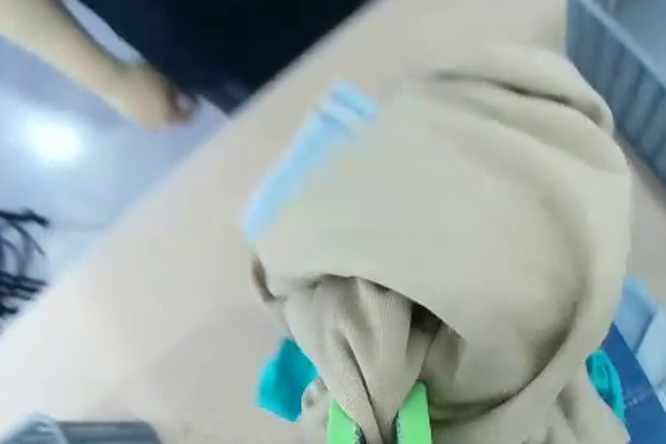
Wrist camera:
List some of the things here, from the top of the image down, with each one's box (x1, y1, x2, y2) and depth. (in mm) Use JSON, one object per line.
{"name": "teal cloth", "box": [241, 83, 625, 421], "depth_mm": 405}
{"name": "light blue cloth", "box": [241, 83, 378, 243], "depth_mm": 405}

